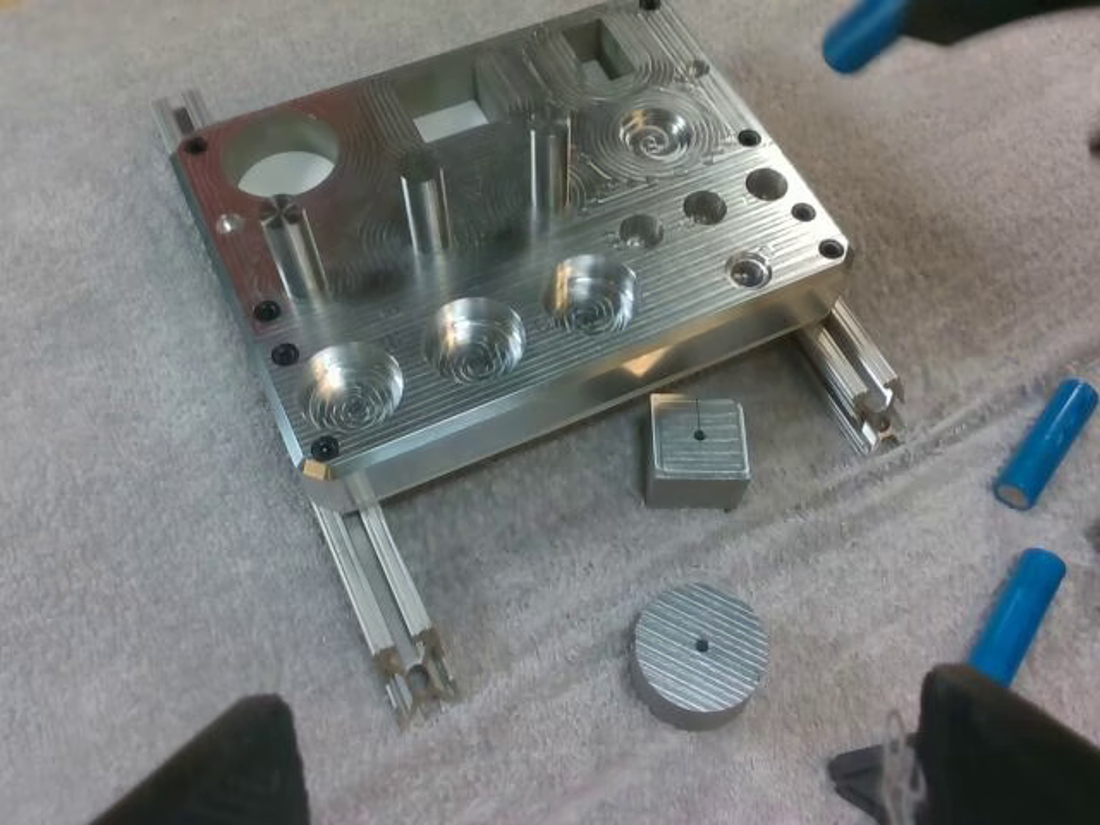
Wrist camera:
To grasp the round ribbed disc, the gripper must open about 1.9 in.
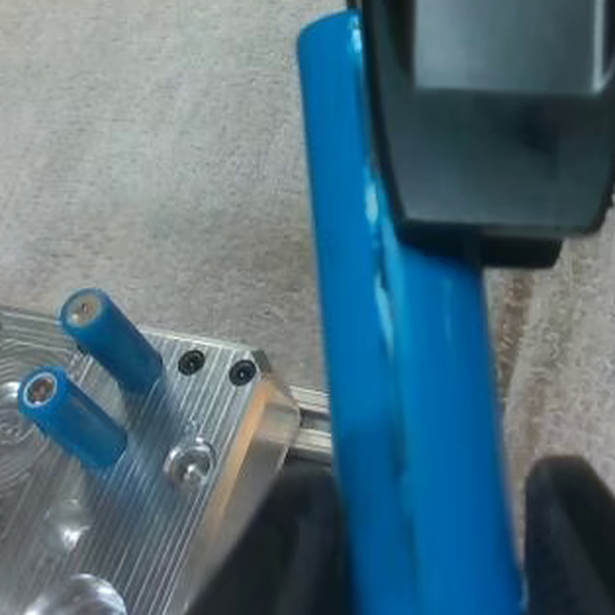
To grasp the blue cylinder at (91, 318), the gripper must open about 0.7 in.
